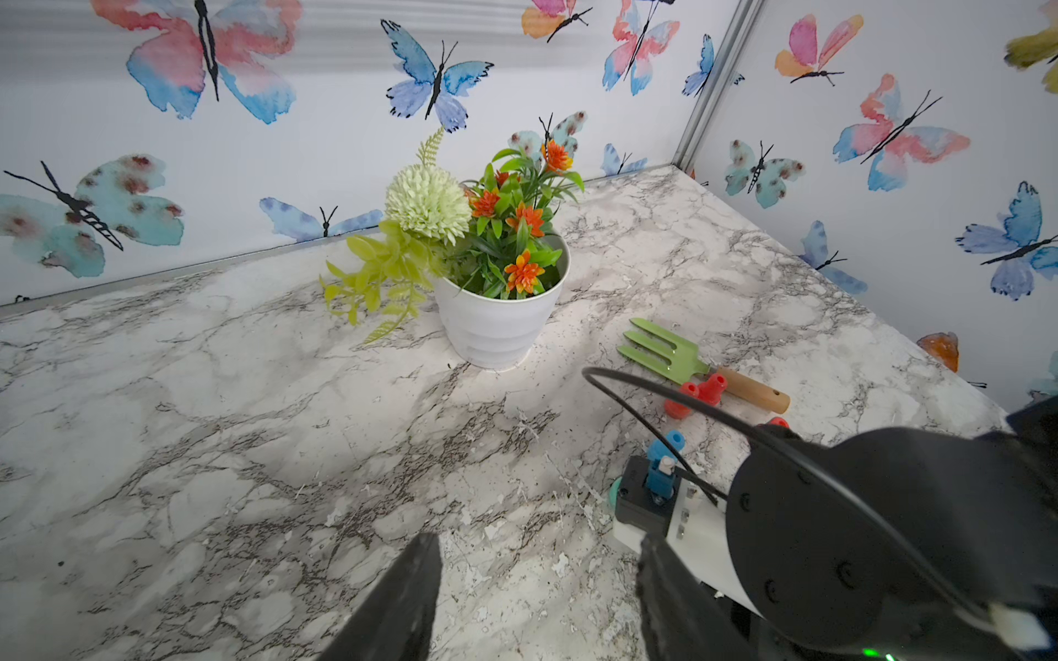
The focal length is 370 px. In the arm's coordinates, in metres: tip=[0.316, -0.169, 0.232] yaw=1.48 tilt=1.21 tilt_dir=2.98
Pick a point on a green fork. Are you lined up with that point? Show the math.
Green fork: pixel (670, 359)
Where the gripper would land if lowered vertically: (479, 639)
Error right in the picture: about 0.200 m
Error up in the picture: about 0.248 m
Picture right, in the arm's axes = (cos(yaw), sin(yaw)) = (cos(1.48), sin(1.48)) = (0.091, 0.996)
Picture up, in the arm's axes = (-sin(yaw), cos(yaw)) = (-0.996, 0.091)
Move = error right * picture right + error up * picture up = 0.200 * (0.091, 0.996) + 0.248 * (-0.996, 0.091) = (-0.229, 0.222) m
Goal = tip + move = (0.316, -0.169) + (-0.229, 0.222) = (0.087, 0.053) m
Length of the move = sqrt((-0.229)^2 + 0.222^2) = 0.319 m
Lined up (within 0.02 m)? 0.319 >= 0.02, so no
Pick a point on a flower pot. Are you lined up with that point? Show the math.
Flower pot: pixel (494, 329)
Where the gripper would land if lowered vertically: (479, 639)
Error right in the picture: about -0.012 m (measured parallel to the ground, though from here the point appears right of the landing spot)
Error up in the picture: about 0.195 m
Picture right, in the arm's axes = (cos(yaw), sin(yaw)) = (cos(1.48), sin(1.48)) = (0.091, 0.996)
Picture up, in the arm's axes = (-sin(yaw), cos(yaw)) = (-0.996, 0.091)
Move = error right * picture right + error up * picture up = -0.012 * (0.091, 0.996) + 0.195 * (-0.996, 0.091) = (-0.195, 0.006) m
Goal = tip + move = (0.316, -0.169) + (-0.195, 0.006) = (0.121, -0.163) m
Length of the move = sqrt((-0.195)^2 + 0.006^2) = 0.195 m
Lined up (within 0.02 m)? 0.195 >= 0.02, so no
